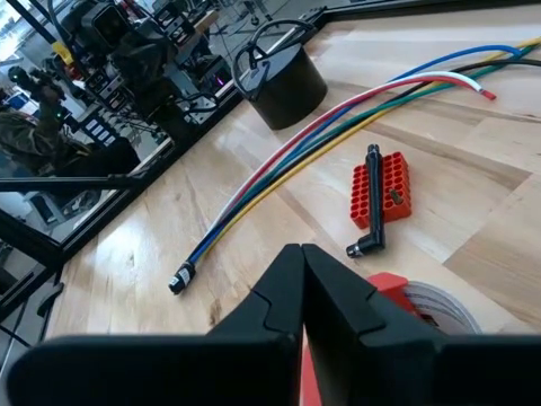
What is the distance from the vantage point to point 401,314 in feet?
0.221

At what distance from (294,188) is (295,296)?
33.5 centimetres

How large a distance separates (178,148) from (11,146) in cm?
211.7

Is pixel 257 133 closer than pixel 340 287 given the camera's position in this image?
No

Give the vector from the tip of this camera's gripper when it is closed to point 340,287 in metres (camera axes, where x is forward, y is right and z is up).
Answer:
(-0.031, 0.005, 0.000)

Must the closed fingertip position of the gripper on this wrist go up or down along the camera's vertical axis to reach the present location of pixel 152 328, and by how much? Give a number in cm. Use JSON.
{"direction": "down", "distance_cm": 11.8}

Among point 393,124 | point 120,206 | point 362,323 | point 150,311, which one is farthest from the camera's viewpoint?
point 120,206

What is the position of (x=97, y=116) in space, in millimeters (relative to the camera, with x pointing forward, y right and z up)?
(2163, -1030, 513)

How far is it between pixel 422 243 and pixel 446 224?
2.1 cm

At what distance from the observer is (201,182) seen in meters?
0.586

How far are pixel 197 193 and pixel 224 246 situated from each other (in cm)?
16.9

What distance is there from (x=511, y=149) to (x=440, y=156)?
5.2 cm

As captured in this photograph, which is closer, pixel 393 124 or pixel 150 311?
pixel 393 124

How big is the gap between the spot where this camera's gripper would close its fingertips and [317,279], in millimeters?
23

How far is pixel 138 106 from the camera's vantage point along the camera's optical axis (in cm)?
65.6

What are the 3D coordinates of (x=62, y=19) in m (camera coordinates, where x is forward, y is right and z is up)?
(0.559, -0.323, 0.284)

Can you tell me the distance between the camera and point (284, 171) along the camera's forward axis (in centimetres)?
44.2

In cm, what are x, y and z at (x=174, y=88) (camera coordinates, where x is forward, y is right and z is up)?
(68.3, -18.1, 21.4)

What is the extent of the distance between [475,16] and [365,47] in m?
0.157

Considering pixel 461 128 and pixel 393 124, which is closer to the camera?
pixel 461 128

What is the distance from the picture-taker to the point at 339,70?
543 millimetres

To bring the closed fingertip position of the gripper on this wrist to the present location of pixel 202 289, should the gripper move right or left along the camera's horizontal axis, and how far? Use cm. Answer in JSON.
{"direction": "left", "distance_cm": 8.2}

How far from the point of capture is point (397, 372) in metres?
0.050

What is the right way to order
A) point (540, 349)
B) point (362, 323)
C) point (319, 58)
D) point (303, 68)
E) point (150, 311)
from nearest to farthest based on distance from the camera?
point (540, 349) → point (362, 323) → point (150, 311) → point (303, 68) → point (319, 58)

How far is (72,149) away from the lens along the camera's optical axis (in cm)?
237.7

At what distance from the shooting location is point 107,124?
2217mm

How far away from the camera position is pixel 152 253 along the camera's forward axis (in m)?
0.519
